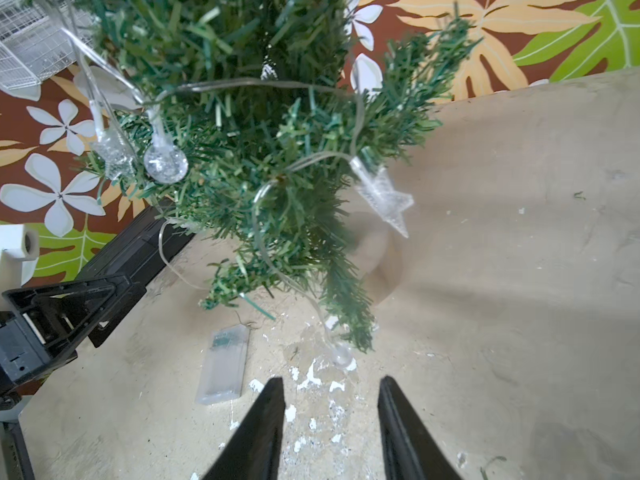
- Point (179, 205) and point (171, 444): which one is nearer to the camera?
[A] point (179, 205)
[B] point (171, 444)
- A
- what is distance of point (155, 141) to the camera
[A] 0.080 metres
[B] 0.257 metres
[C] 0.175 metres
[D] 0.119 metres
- D
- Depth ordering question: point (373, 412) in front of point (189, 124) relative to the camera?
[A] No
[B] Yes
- A
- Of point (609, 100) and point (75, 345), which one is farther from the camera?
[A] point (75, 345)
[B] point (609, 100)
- B
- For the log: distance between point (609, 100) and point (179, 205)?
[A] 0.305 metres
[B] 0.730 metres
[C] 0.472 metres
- C
